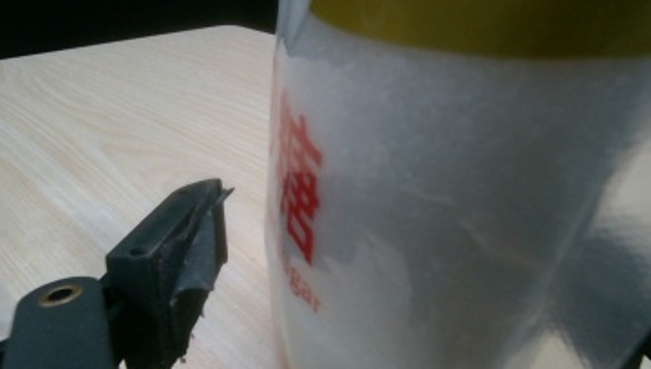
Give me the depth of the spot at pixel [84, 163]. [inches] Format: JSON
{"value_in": 10.7}
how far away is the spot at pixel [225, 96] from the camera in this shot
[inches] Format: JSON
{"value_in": 14.7}
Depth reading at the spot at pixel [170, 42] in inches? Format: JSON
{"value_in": 20.6}
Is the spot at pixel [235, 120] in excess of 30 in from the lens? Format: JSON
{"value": false}
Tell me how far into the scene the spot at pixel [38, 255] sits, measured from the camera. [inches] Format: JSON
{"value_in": 7.8}
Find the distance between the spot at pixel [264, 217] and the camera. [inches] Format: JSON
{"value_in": 8.9}
